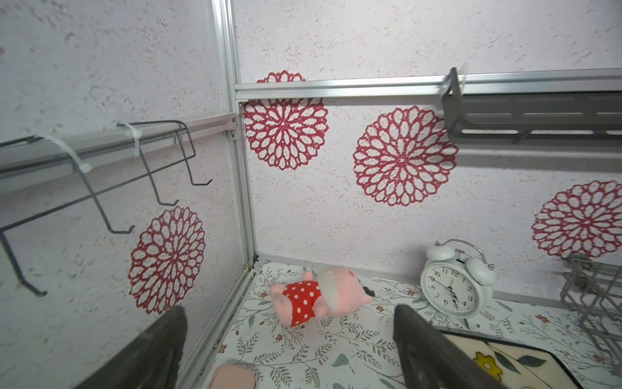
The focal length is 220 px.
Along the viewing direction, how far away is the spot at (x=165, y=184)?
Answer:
36.1 centimetres
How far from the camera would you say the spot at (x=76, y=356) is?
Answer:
25.2 centimetres
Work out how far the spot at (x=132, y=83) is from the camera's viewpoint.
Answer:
29.5 centimetres
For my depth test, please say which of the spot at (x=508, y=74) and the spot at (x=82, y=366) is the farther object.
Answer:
the spot at (x=508, y=74)
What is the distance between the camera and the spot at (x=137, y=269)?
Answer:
32.1 centimetres
